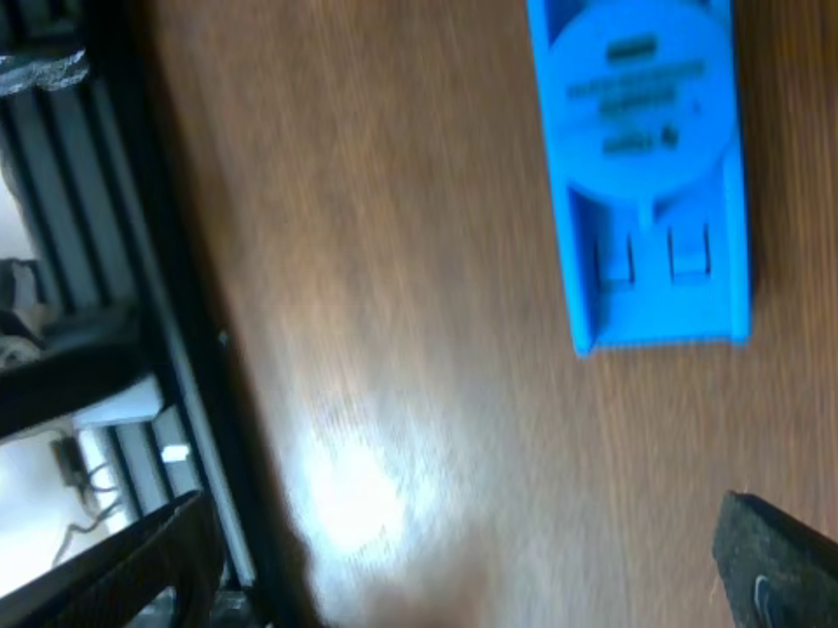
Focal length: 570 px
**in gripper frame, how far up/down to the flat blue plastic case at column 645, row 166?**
Move the gripper 0.043 metres up.

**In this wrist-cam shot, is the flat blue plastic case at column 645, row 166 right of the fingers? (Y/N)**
Y

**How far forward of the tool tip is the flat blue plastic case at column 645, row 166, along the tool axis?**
Around 0.087 metres forward.

